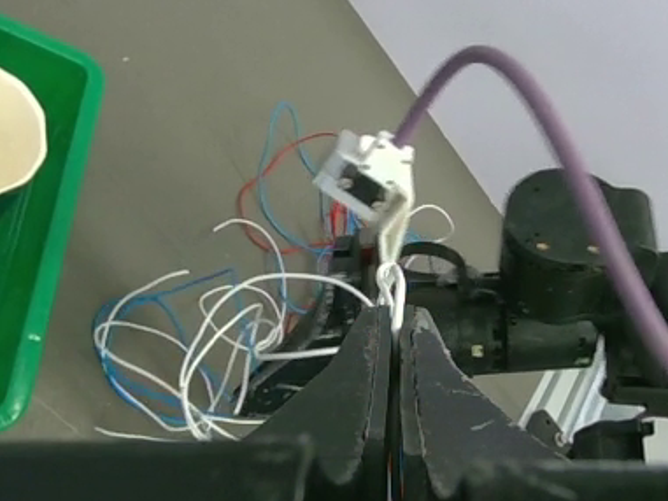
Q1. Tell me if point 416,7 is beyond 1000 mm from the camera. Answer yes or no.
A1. no

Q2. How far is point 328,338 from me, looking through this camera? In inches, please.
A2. 14.5 in

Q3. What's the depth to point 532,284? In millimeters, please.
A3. 308 mm

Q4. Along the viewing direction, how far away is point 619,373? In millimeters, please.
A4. 334 mm

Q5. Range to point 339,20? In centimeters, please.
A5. 75.5 cm

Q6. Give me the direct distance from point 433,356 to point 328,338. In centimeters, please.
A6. 25.9 cm

